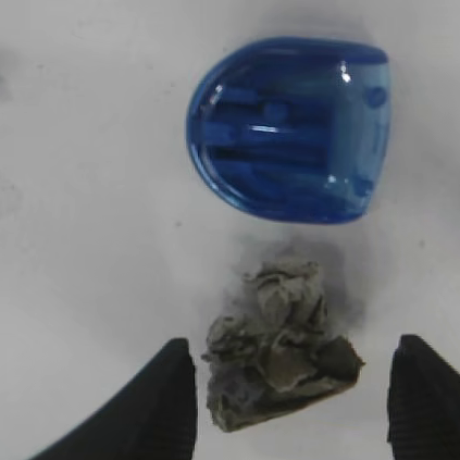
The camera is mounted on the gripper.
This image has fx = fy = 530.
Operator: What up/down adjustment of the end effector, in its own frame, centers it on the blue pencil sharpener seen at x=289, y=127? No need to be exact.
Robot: up 5 cm
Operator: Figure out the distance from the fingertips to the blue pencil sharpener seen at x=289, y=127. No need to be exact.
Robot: 5 cm
